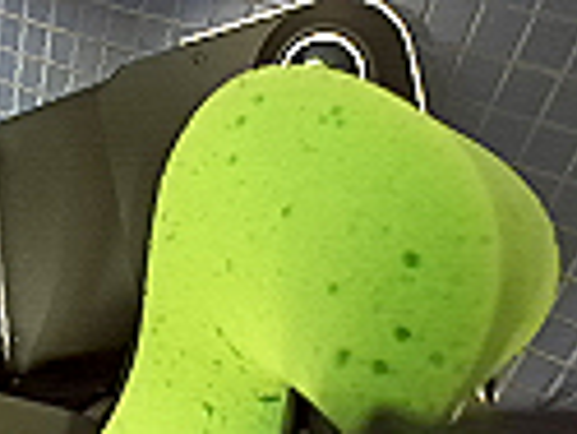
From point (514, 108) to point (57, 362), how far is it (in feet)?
1.831

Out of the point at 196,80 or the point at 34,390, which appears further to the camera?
the point at 34,390

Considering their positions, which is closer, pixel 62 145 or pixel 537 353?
pixel 62 145

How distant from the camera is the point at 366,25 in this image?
0.245 m

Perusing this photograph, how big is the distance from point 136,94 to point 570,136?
46.3cm

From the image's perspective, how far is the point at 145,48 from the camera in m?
0.589

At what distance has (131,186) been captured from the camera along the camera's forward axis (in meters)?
0.308

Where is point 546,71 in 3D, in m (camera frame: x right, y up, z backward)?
(0.283, 0.160, -0.466)

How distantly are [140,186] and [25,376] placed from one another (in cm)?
23.9

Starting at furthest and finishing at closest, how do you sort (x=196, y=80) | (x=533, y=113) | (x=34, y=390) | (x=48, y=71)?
(x=48, y=71) → (x=533, y=113) → (x=34, y=390) → (x=196, y=80)

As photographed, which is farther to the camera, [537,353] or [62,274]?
[537,353]

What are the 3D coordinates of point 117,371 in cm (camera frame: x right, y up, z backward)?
(-15.7, -14.2, -35.6)

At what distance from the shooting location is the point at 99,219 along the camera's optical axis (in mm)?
355

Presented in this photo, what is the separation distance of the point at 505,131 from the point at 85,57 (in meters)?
0.604

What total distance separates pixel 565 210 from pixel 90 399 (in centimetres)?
54.1

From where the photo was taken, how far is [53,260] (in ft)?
1.216

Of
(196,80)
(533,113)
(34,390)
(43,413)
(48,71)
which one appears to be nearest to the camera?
(43,413)

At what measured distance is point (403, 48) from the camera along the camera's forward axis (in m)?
0.245

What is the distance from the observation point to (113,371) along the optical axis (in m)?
0.357

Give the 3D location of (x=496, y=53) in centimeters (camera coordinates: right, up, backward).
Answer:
(23.3, 18.5, -47.3)

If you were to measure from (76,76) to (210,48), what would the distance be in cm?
45.7

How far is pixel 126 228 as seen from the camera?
1.019ft

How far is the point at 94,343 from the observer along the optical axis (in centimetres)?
35.7
